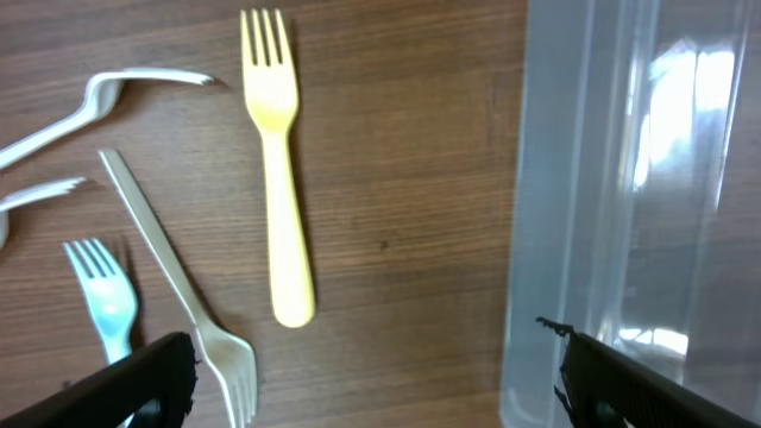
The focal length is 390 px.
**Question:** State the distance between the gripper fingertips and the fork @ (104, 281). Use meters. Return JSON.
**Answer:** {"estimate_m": 0.188}

